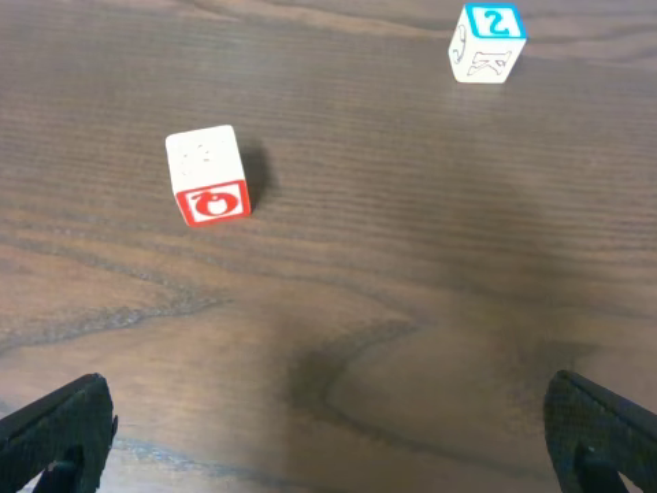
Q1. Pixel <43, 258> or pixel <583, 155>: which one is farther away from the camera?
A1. Pixel <583, 155> is the farther one.

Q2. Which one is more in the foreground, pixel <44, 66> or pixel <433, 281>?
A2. The nearer one is pixel <433, 281>.

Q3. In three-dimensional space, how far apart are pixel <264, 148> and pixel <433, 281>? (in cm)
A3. Roughly 10.7 cm.

